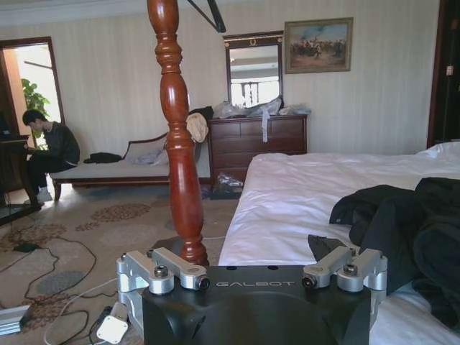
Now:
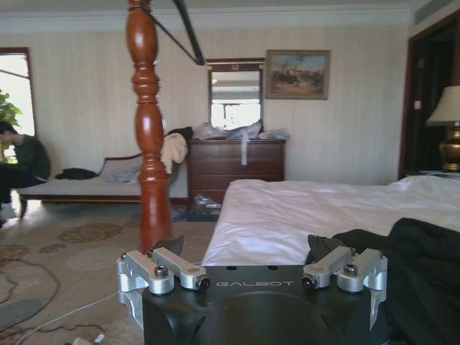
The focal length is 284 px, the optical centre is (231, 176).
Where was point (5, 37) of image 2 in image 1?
[28, 28]
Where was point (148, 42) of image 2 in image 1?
[169, 12]
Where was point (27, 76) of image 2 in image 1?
[51, 66]
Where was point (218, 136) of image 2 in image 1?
[238, 114]
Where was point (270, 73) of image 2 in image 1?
[289, 47]
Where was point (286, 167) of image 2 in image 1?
[308, 142]
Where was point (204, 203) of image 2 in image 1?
[227, 182]
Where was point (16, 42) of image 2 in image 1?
[39, 31]
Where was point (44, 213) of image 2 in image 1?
[76, 196]
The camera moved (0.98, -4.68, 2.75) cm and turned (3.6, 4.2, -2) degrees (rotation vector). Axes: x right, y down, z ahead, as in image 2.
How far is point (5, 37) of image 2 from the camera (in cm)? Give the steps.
Same point in image 1: (28, 28)
Lens distortion: small
With the camera's turn undone = (28, 28) rotated by (-3.6, -4.2, 2) degrees = (7, 35)
Disparity in x = 7 − 5 = 2 px, too small to triangulate
Depth ≈ 376.6 cm
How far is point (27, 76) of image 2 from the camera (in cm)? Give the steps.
Same point in image 1: (51, 66)
Lens distortion: small
With the camera's turn undone = (51, 66) rotated by (-3.6, -4.2, 2) degrees = (29, 74)
Disparity in x = 29 − 27 = 2 px, too small to triangulate
Depth ≈ 383.5 cm
